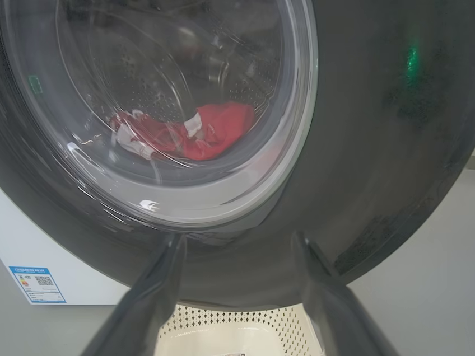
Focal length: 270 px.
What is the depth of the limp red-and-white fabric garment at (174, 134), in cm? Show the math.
True size ≈ 20.4 cm
Endpoints: (112, 140), (250, 128)
Apparent size = √((250 - 112)² + (140 - 128)²) = 139 px
Distance = focal length × true size / apparent size = 270 × 20.4 / 139 = 39.6 cm
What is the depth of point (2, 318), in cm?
51.7
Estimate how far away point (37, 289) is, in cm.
49.6
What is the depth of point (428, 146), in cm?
16.2
